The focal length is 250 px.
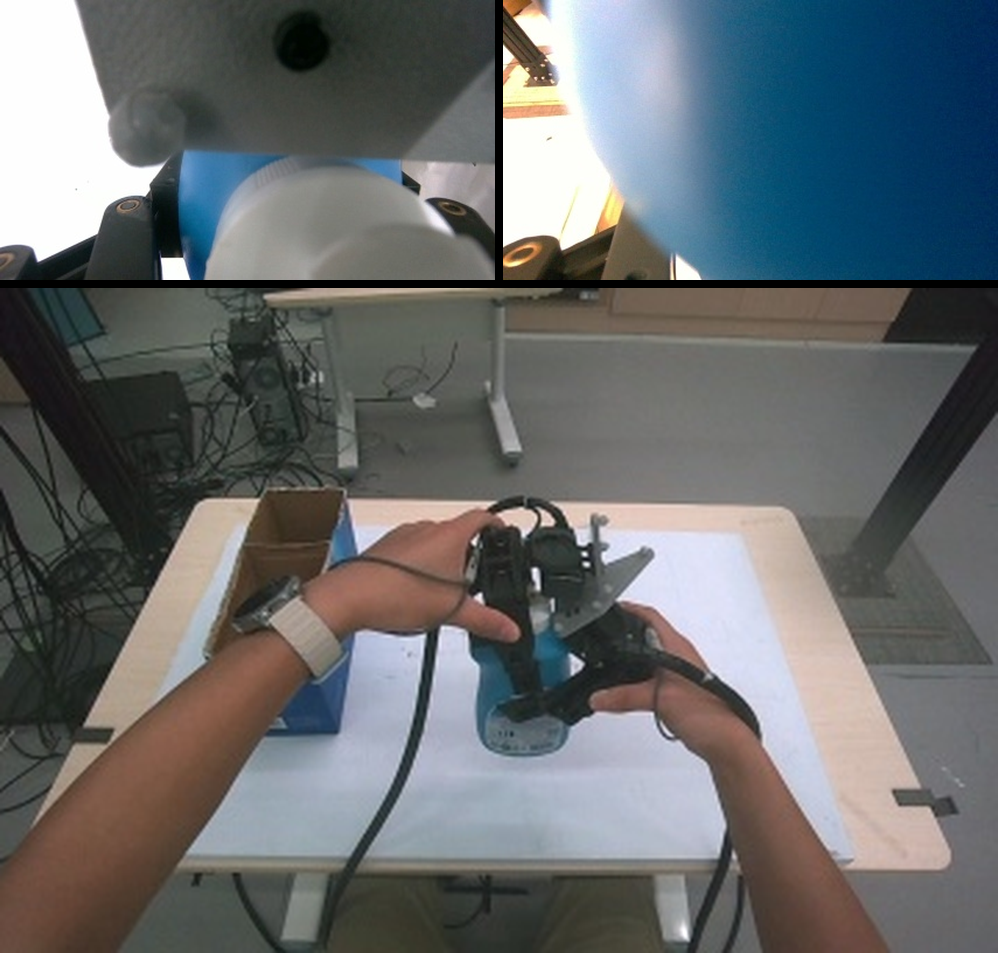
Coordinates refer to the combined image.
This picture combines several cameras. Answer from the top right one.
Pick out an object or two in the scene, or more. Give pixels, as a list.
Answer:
- blue bottle (830, 146)

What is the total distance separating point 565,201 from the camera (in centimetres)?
31.2

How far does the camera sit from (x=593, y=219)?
1.093 ft
